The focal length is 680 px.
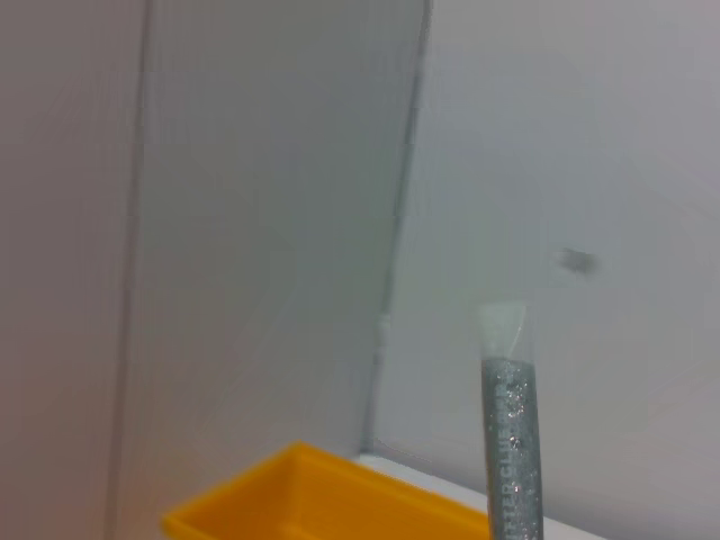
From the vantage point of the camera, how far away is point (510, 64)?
703mm

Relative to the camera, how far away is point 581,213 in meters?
0.689

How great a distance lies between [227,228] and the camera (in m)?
0.489

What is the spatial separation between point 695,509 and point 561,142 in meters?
0.382

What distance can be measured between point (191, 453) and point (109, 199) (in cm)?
20.5

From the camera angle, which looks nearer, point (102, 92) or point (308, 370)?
point (102, 92)

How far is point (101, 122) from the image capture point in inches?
14.77

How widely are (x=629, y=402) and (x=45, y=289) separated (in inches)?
21.95

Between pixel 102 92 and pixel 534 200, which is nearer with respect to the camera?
pixel 102 92

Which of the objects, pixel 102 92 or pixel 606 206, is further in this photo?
pixel 606 206

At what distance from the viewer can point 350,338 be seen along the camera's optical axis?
708mm

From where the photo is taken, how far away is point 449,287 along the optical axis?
748 millimetres

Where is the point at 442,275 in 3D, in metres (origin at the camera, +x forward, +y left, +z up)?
(0.750, -0.099, -0.002)

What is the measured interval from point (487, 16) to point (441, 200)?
193 mm

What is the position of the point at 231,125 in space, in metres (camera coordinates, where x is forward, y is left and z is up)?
(0.473, 0.083, 0.102)

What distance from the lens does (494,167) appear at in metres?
0.718

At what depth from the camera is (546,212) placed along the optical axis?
70.2 centimetres

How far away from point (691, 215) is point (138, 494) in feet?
1.769

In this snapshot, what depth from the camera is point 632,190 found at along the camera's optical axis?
2.196 feet

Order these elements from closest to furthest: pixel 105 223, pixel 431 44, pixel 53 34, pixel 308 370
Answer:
pixel 53 34 < pixel 105 223 < pixel 308 370 < pixel 431 44

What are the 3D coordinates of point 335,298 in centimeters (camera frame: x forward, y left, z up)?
(66.2, 1.6, -2.5)

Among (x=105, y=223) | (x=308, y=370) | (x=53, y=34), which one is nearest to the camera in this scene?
(x=53, y=34)

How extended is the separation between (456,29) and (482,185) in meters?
0.164
